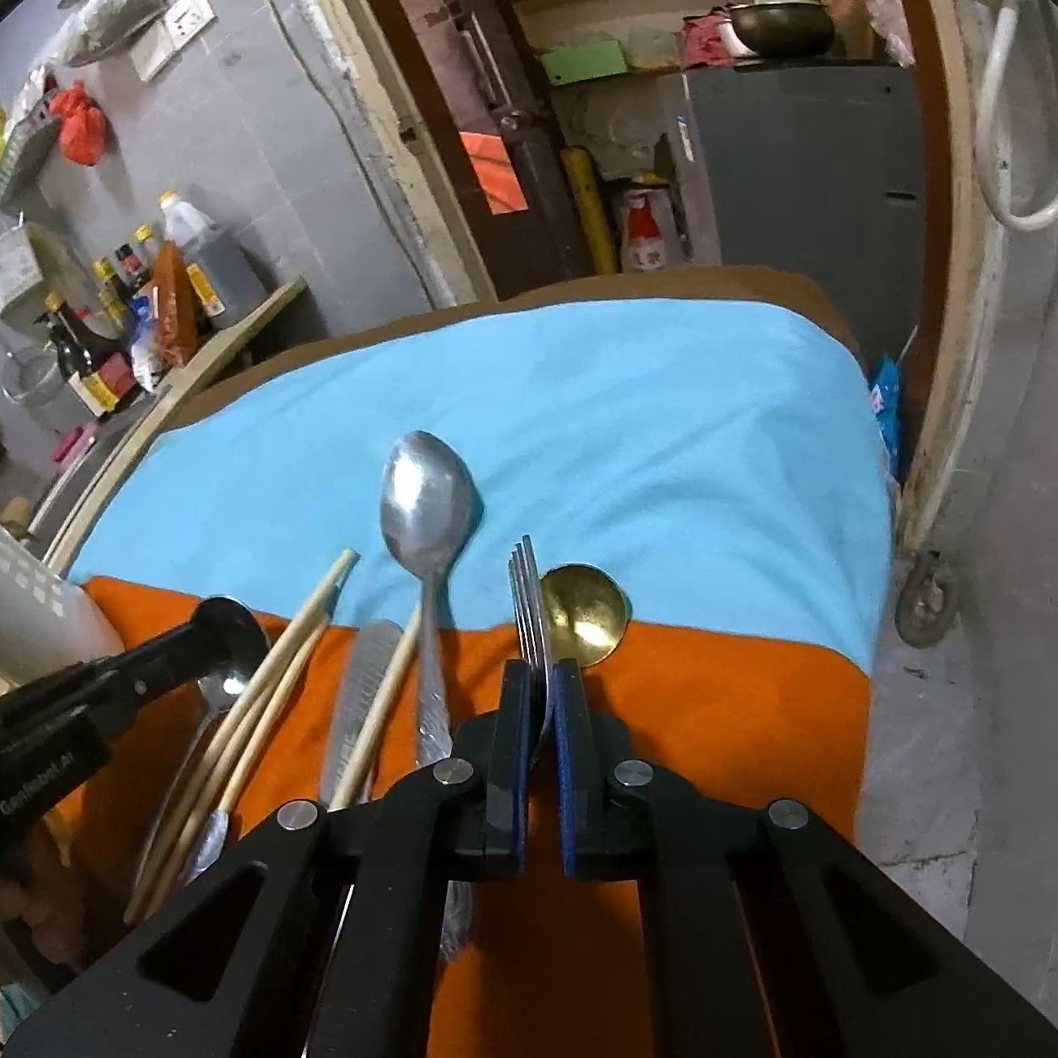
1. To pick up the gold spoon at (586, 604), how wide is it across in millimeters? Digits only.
22
